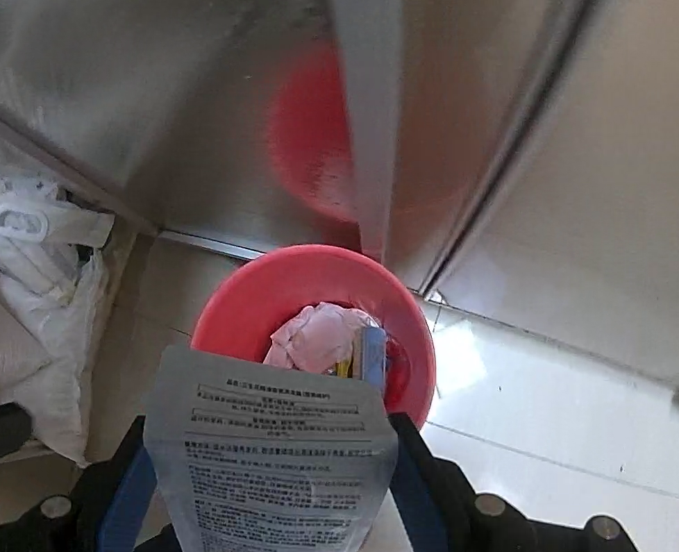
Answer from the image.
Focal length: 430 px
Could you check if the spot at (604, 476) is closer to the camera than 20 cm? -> No
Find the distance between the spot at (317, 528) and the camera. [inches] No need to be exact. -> About 4 in
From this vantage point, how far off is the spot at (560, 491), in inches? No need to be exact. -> About 20 in
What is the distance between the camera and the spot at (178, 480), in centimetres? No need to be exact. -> About 9 cm
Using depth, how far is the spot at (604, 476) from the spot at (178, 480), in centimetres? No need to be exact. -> About 65 cm
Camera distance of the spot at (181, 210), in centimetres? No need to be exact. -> About 43 cm
